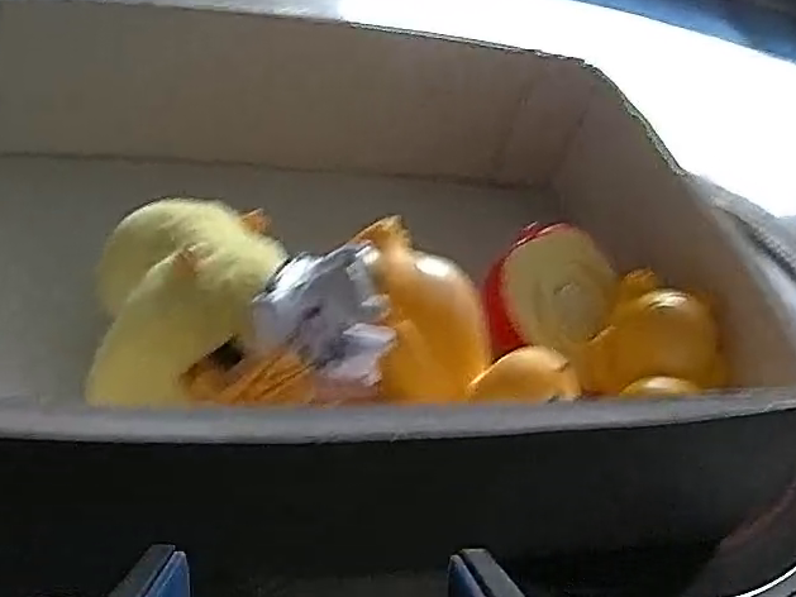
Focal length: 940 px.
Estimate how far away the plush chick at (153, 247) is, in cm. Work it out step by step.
Physical span: about 4.5 cm
Opposite edges: (95, 279), (229, 207)
Apparent span = sqrt((229 - 95)^2 + (279 - 207)^2) = 152 px
Depth = focal length * physical span / apparent span = 940 * 4.5 / 152 = 27.8 cm
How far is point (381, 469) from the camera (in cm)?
21.2
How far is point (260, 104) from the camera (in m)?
0.353
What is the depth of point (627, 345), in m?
0.285
